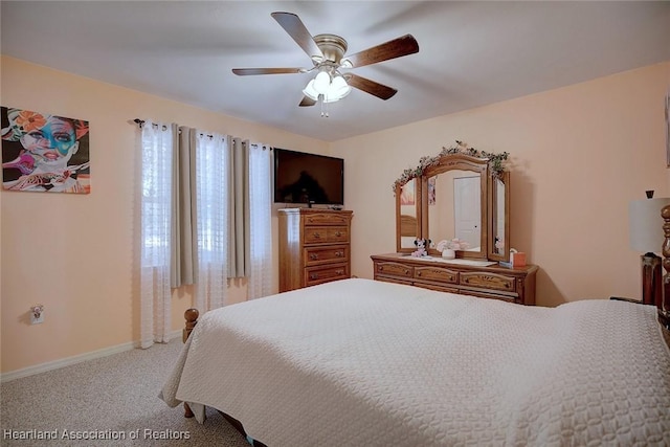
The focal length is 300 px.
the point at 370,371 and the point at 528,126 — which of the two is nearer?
the point at 370,371

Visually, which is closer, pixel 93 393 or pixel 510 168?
pixel 93 393

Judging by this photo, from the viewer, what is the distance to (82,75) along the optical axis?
2.58m

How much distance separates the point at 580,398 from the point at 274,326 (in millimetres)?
1191

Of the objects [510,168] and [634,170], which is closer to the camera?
[634,170]

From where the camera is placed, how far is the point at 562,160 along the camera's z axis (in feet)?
8.98

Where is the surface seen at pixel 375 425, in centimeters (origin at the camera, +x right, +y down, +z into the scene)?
(12, 61, 90)

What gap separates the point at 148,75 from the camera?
255 centimetres

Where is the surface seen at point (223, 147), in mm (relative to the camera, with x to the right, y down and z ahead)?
(-1291, -885, 3463)

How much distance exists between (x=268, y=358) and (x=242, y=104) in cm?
270

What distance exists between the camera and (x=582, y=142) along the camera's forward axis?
2631mm

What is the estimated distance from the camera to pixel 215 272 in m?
3.39

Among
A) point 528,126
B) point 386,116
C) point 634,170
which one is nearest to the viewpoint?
point 634,170

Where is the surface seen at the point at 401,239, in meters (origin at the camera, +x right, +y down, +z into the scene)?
(0.83, 0.20, 3.75)

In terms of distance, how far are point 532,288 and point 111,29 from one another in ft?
12.6

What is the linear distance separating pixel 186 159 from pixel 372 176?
2339 mm

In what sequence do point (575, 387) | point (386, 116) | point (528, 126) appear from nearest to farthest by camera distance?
1. point (575, 387)
2. point (528, 126)
3. point (386, 116)

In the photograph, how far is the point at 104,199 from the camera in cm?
275

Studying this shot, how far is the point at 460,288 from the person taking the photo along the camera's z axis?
9.56 ft

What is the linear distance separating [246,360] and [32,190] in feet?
7.96

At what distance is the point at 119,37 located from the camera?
6.50 ft

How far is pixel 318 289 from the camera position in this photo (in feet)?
7.43

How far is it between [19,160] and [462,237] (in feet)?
13.2
